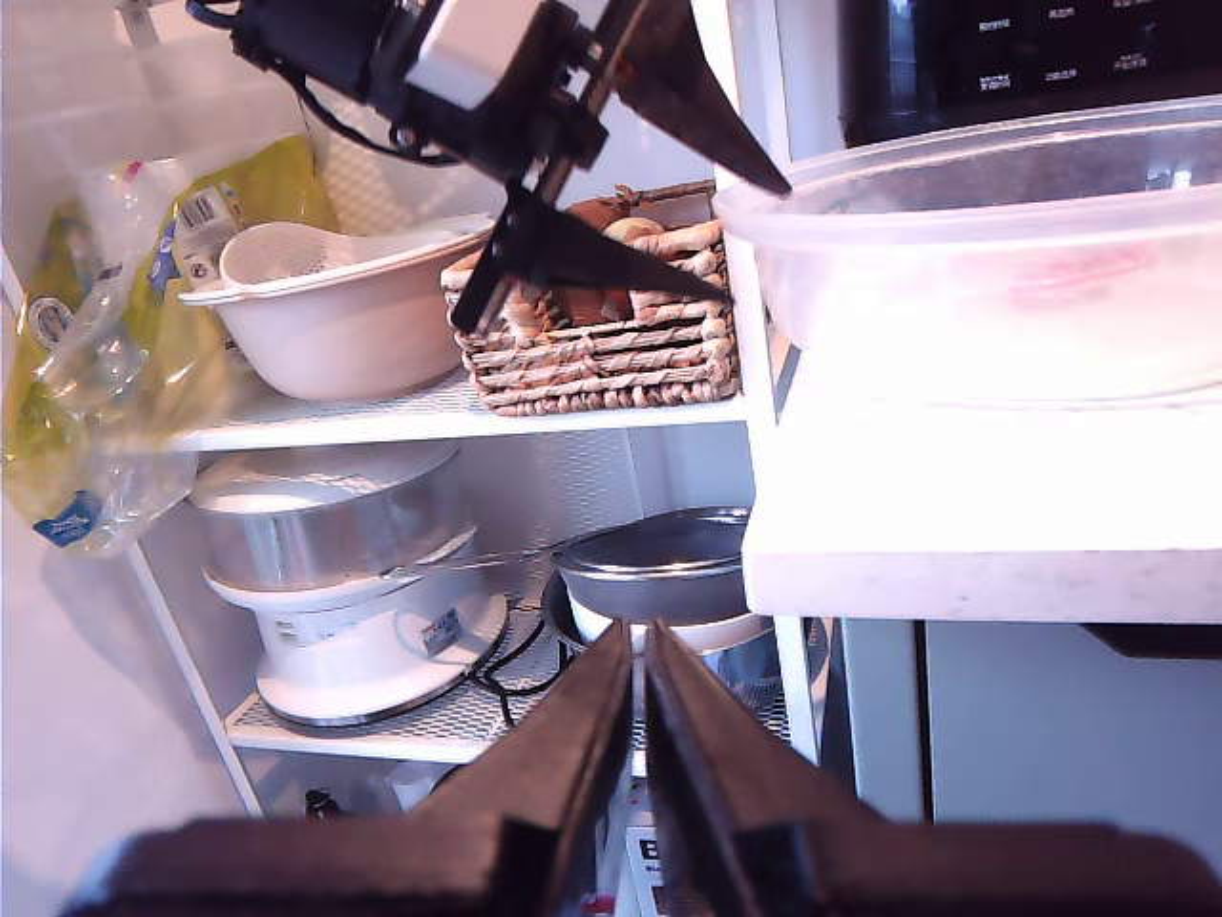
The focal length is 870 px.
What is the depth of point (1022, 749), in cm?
22.7
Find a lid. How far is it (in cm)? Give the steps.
Location: (260, 482)
Opposite edges: (192, 488), (436, 467)
Apparent size = √((436 − 192)² + (488 − 467)²) = 245 px
Physical size ≈ 22.9 cm
Distance from the camera = focal length × physical size / apparent size = 870 × 22.9 / 245 = 81.3 cm
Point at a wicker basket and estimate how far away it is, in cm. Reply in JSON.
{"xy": [673, 354], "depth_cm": 58.1}
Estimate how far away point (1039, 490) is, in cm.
21.1
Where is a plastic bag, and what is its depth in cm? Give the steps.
Location: (121, 367)
Opposite edges: (27, 519), (226, 166)
Apparent size = √((226 − 27)² + (519 − 166)²) = 405 px
Physical size ≈ 36.1 cm
Distance from the camera = focal length × physical size / apparent size = 870 × 36.1 / 405 = 77.5 cm
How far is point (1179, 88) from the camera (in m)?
0.457
